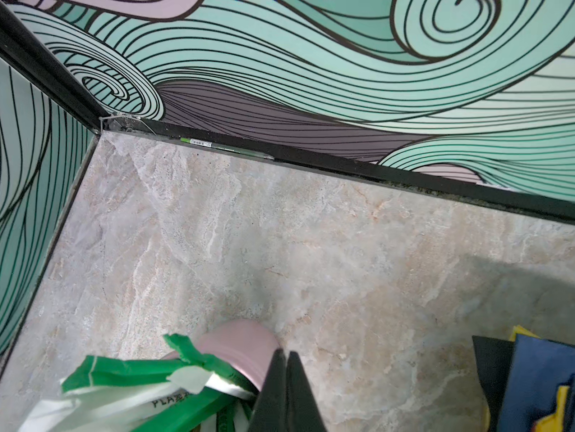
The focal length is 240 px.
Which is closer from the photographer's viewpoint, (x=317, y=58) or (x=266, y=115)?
(x=317, y=58)

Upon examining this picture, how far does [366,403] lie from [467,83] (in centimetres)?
33.1

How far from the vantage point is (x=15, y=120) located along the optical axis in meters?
0.294

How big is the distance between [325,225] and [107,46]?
32.0 cm

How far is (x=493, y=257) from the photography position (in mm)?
320

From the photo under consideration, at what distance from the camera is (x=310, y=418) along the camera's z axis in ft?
0.199

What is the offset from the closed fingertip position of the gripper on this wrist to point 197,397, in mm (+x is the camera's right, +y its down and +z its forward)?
(-52, 49, 50)

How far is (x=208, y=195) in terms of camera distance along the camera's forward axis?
33.7 cm

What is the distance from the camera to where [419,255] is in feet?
1.049

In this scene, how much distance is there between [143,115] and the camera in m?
0.380

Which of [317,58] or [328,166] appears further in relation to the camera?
[328,166]

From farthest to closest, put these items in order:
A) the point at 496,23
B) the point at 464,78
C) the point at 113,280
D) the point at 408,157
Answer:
1. the point at 408,157
2. the point at 113,280
3. the point at 464,78
4. the point at 496,23

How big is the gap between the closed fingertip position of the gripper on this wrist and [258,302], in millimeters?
217

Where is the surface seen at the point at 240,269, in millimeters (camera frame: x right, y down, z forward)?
(-61, 65, 311)

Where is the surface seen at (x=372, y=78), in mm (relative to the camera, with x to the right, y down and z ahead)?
(86, -129, 248)

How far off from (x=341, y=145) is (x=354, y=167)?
38 millimetres

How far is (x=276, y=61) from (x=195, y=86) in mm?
117

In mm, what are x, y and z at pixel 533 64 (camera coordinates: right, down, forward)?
(206, -118, 209)

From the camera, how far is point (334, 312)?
30.0cm

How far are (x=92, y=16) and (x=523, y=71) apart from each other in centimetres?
40.6

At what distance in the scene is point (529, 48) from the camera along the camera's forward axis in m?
0.198

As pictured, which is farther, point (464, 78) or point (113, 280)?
point (113, 280)

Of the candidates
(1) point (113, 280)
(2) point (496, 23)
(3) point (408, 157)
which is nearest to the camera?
(2) point (496, 23)

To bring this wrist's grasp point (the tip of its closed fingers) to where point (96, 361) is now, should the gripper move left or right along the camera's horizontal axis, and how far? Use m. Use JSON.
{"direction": "left", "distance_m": 0.079}

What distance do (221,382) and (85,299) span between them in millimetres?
283

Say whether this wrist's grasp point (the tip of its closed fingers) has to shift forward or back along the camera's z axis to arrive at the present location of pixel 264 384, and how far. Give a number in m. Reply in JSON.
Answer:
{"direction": "back", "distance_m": 0.018}

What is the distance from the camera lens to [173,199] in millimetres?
334
